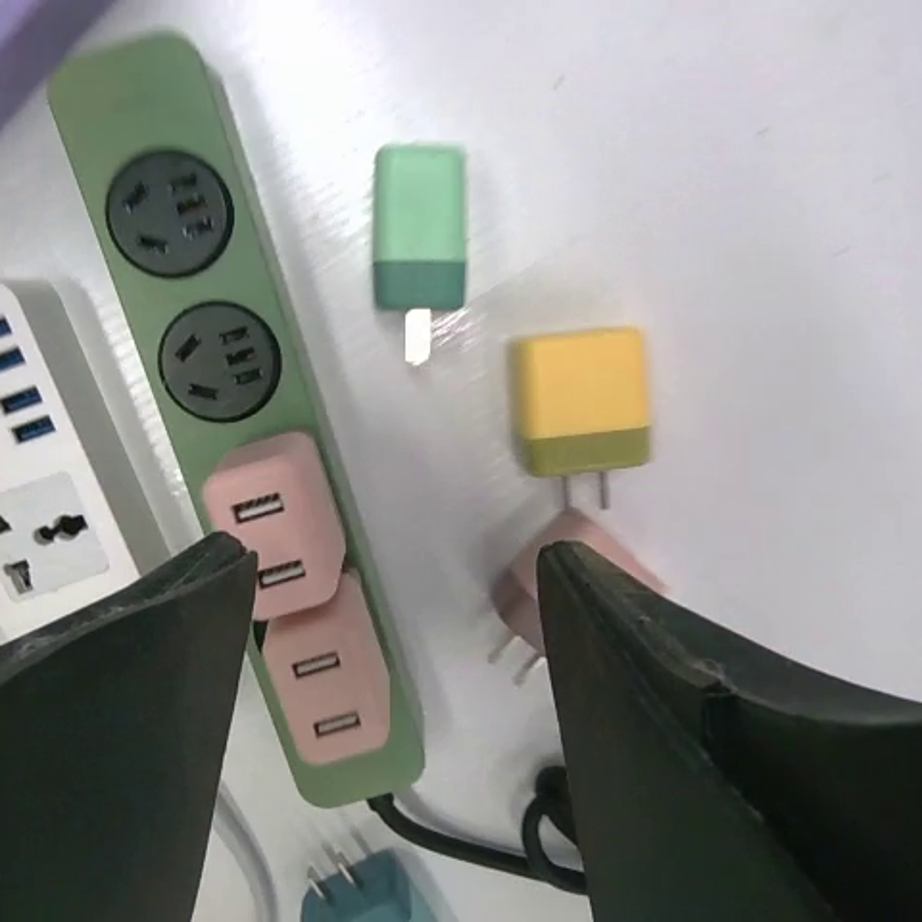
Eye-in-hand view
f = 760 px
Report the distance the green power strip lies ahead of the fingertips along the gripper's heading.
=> About 9.8 cm along the axis.
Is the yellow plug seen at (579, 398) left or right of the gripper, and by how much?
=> About 5.6 cm right.
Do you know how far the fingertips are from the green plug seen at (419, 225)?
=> 10.2 cm in a straight line.
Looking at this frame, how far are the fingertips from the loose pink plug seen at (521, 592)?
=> 11.5 cm from the fingertips.
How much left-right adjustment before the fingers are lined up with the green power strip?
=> 6.0 cm left.
